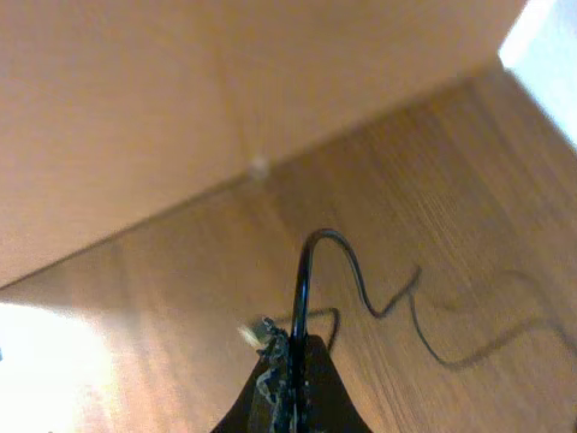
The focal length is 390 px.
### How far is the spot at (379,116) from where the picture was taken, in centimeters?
Roughly 55.8 centimeters.

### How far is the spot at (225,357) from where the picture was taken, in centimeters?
Roughly 46.5 centimeters.

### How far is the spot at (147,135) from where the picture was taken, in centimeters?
Roughly 39.0 centimeters.

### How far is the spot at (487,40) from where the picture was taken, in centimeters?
Roughly 53.6 centimeters.

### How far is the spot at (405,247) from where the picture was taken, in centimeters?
Roughly 49.4 centimeters.

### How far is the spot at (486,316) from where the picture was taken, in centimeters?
Roughly 46.0 centimeters.

